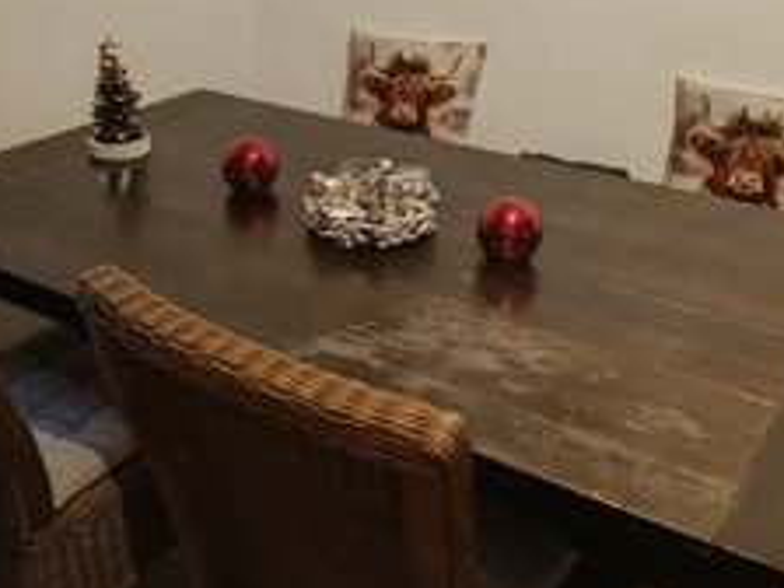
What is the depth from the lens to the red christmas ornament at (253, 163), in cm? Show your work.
Edges: (250, 137), (250, 197)
True size across the view ≈ 11.1 cm
Size in pixels = 197 − 137 = 60 px
Focal length ≈ 970 px
Distance from the camera = focal length × true size / size in pixels = 970 × 11.1 / 60 = 179.4 cm
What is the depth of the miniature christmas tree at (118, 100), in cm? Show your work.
Edges: (101, 42), (127, 163)
True size across the view ≈ 24.7 cm
Size in pixels = √((127 − 101)² + (163 − 42)²) = 124 px
Distance from the camera = focal length × true size / size in pixels = 970 × 24.7 / 124 = 193.2 cm
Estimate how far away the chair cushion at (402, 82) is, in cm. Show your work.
Edges: (345, 80), (477, 92)
True size across the view ≈ 33.0 cm
Size in pixels = √((477 − 345)² + (92 − 80)²) = 133 px
Distance from the camera = focal length × true size / size in pixels = 970 × 33.0 / 133 = 240.7 cm
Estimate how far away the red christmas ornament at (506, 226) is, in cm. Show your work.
Edges: (476, 230), (544, 230)
True size across the view ≈ 10.8 cm
Size in pixels = 544 − 476 = 68 px
Distance from the camera = focal length × true size / size in pixels = 970 × 10.8 / 68 = 154.1 cm
